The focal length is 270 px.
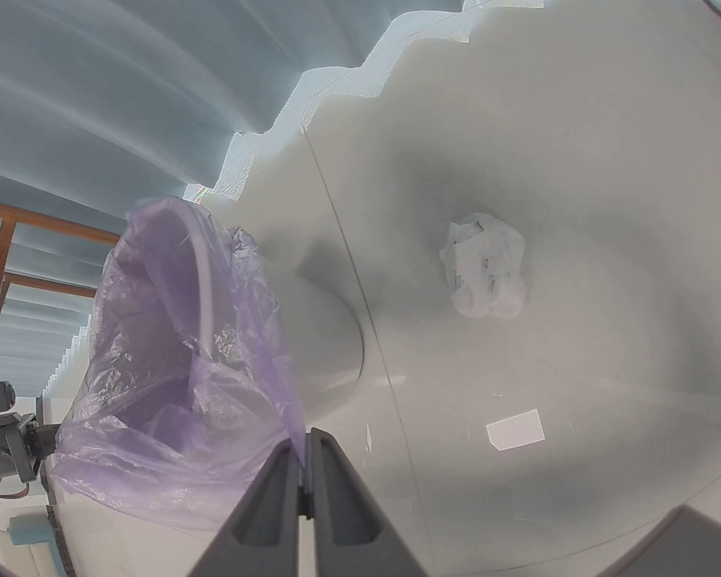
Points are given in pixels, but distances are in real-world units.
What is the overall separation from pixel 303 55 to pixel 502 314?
20.73 inches

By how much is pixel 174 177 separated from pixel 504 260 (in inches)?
26.69

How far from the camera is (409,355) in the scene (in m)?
0.300

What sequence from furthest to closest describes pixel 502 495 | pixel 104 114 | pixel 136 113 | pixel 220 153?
pixel 220 153 > pixel 136 113 > pixel 104 114 > pixel 502 495

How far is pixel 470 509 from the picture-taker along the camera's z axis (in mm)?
227

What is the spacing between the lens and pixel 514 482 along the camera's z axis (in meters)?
0.218

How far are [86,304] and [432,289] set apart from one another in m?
1.146

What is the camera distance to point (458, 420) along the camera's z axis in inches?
10.18

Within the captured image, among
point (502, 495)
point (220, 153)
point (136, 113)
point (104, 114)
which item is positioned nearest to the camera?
point (502, 495)

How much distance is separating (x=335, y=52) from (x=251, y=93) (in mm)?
161

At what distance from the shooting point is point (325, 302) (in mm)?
314

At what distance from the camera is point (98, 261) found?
499 millimetres

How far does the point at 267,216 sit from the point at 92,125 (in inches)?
13.66

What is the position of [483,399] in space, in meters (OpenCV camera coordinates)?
(0.126, 0.109, 0.253)

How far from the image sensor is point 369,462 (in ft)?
0.941

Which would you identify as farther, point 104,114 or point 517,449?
point 104,114

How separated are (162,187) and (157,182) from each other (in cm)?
1.7

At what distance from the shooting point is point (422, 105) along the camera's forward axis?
0.350 meters

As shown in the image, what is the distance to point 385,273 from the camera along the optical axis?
33.4 cm

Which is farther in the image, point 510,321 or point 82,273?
point 82,273

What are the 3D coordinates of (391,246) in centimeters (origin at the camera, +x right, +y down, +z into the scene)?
(3.9, -5.2, 33.7)

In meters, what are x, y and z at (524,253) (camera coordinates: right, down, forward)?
(0.168, -0.035, 0.261)

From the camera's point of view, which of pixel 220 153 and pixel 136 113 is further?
pixel 220 153
